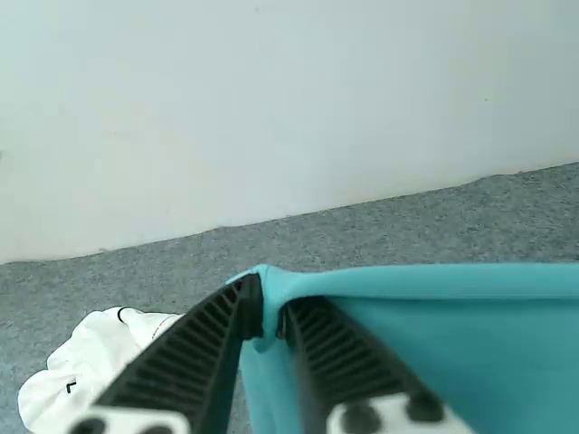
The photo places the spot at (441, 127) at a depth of 0.570 m.
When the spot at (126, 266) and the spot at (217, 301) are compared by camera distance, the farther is the spot at (126, 266).
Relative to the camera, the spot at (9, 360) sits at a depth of 0.493 m.
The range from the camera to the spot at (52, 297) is 0.567 m.
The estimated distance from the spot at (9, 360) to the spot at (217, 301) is 0.514 m.
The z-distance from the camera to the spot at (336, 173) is 0.598 m.
